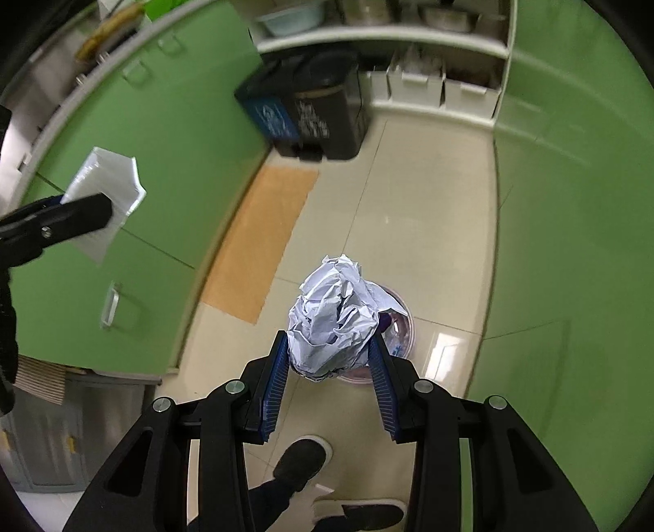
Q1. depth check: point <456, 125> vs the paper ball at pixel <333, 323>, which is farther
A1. Point <456, 125>.

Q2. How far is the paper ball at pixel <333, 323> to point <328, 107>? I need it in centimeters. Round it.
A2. 76 centimeters.

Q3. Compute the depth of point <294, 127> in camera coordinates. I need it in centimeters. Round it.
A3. 76 centimeters.

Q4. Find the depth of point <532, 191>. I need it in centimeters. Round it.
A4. 38 centimeters.

